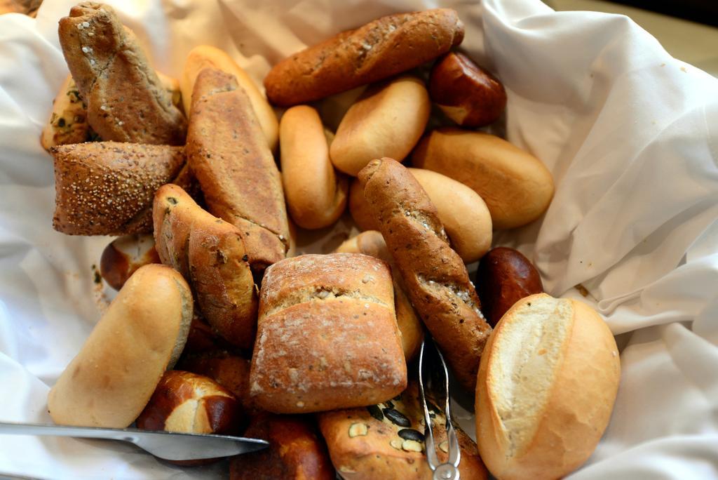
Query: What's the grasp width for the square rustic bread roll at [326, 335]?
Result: Something like 8.2 cm.
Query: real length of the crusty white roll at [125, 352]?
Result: About 9.6 cm.
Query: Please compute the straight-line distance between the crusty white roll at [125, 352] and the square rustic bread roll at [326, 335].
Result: About 10.4 cm, straight-line.
